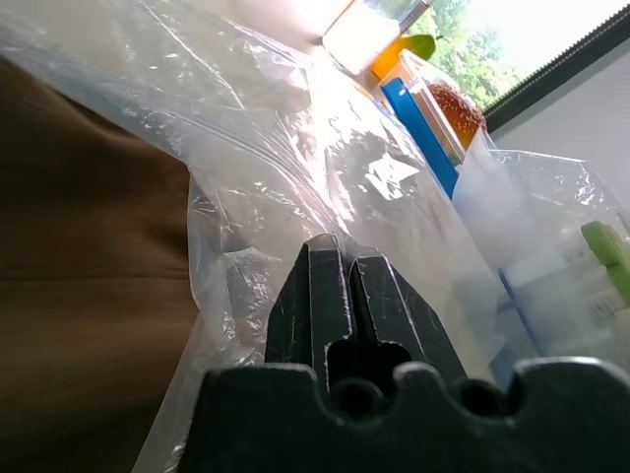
1. For this image, determine the depth of the spot at pixel (548, 397).
1) 0.05 metres
2) 0.01 metres
3) 0.03 metres
1
2. Range to the spot at pixel (580, 436)?
1) 0.04 metres
2) 0.10 metres
3) 0.21 metres
4) 0.44 metres
1
3. How far away does the spot at pixel (408, 446) sit from the point where this was shot?
1) 0.03 metres
2) 0.05 metres
3) 0.02 metres
4) 0.01 metres
2
4. how far is the spot at pixel (383, 308) from the spot at pixel (580, 436) in real life
1) 0.03 metres
2) 0.07 metres
3) 0.01 metres
4) 0.02 metres
1
5. Which is the more faraway one, the spot at pixel (129, 251) or the spot at pixel (387, 329)?
1) the spot at pixel (129, 251)
2) the spot at pixel (387, 329)
1
